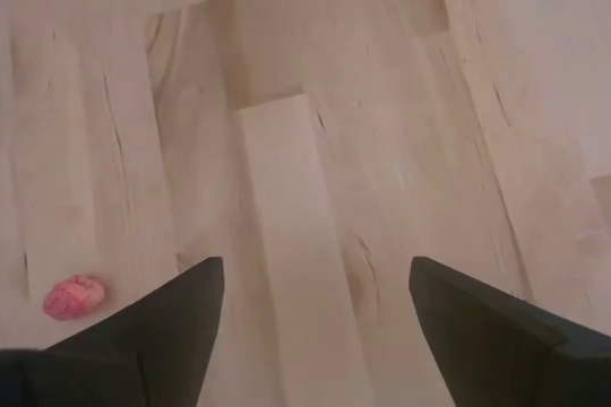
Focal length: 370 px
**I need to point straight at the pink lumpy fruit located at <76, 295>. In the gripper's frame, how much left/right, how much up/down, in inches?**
Move 4.9 inches left and 2.3 inches down.

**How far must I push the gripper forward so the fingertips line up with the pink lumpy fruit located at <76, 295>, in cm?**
7.0 centimetres forward.

